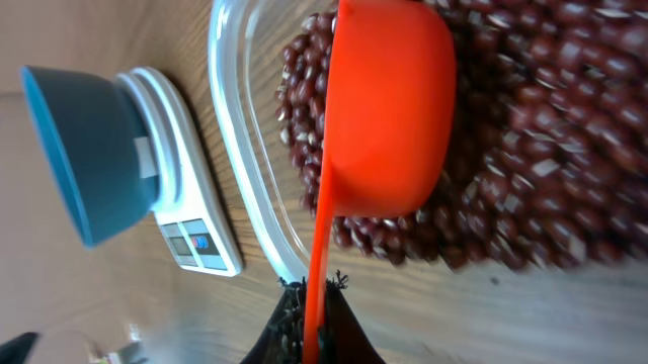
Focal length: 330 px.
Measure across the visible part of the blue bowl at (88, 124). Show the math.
Real span ≈ 13.8 cm
Edge pixels: (67, 71), (129, 226)
Span in pixels = √((129 - 67)² + (226 - 71)²) = 167 px
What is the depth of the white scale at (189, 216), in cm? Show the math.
Real span ≈ 21.2 cm
Edge pixels: (137, 68), (210, 273)
Span in pixels = √((210 - 137)² + (273 - 68)²) = 218 px
Depth = focal length × real span / span in pixels = 330 × 21.2 / 218 = 32.1 cm
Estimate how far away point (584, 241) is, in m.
0.077
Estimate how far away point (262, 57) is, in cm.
21.0
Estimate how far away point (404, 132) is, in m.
0.082
